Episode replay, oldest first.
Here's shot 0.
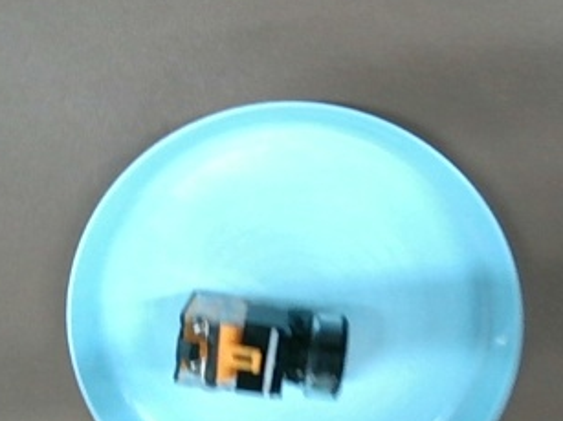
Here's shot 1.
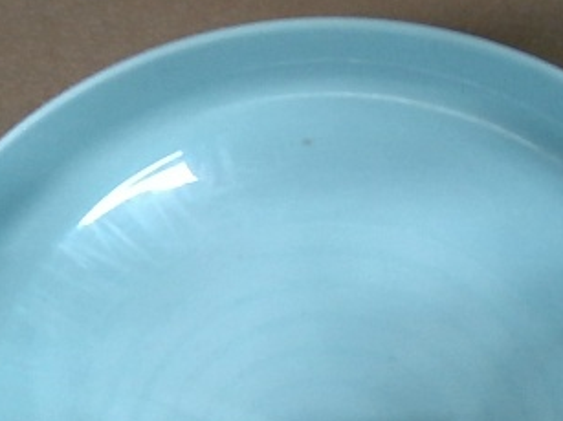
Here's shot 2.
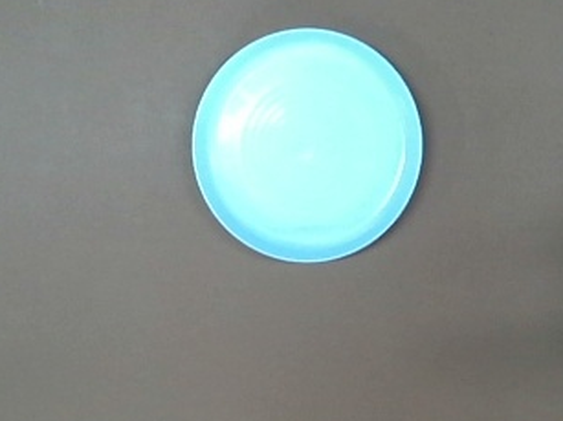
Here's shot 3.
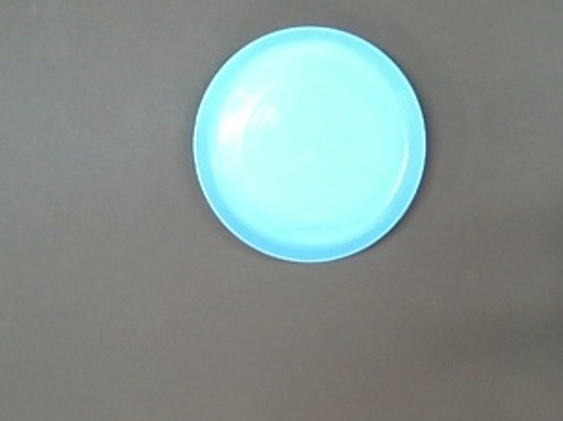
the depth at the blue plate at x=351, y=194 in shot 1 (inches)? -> 5.3 inches
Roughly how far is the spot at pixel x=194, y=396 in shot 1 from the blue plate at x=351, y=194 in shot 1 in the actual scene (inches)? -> 2.1 inches
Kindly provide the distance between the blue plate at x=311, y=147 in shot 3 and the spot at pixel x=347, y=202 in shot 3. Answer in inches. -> 2.1 inches
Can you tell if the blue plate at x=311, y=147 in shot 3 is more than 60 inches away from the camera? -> no
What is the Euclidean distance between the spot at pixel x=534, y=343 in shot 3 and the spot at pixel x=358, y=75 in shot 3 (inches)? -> 10.5 inches
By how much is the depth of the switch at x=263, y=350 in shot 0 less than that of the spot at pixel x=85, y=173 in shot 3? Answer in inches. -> 13.3 inches
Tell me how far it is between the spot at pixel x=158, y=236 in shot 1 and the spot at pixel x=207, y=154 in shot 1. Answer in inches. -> 0.8 inches
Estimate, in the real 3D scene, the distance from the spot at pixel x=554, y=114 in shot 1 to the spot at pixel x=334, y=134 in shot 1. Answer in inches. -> 1.5 inches
